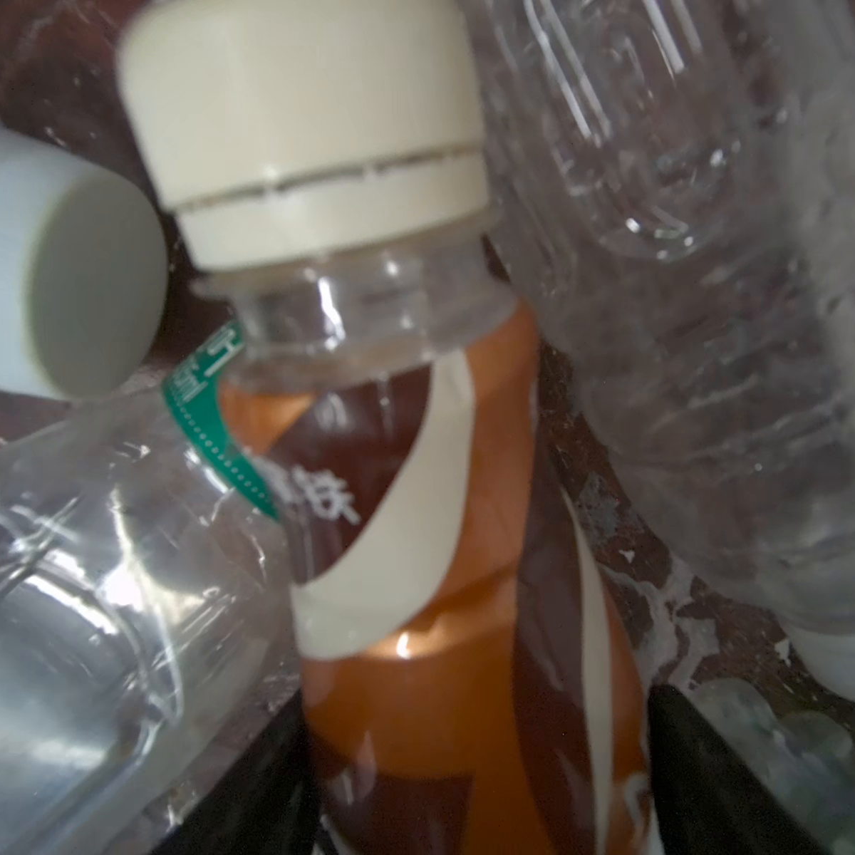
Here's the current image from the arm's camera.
distance, fingertips to the yellow cap at column 306, row 108:
9.4 cm
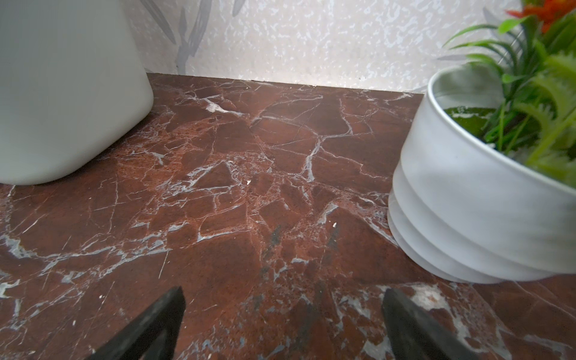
distance, fingertips to the potted plant:
10.8 cm
